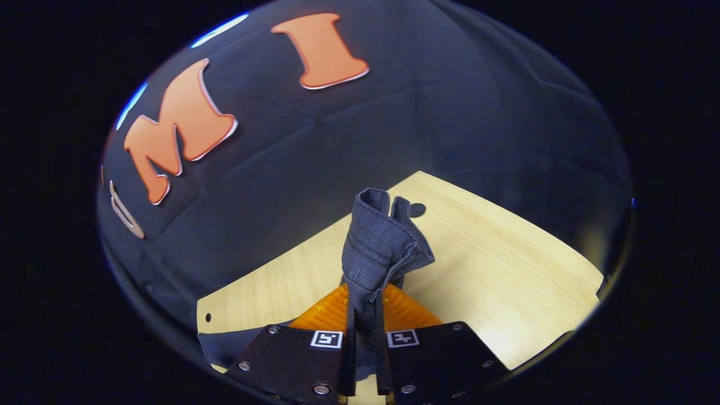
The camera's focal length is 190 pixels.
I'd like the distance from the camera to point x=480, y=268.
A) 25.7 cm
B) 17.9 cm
B
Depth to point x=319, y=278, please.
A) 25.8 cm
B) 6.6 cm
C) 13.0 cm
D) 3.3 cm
A
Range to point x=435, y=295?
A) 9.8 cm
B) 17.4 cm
B
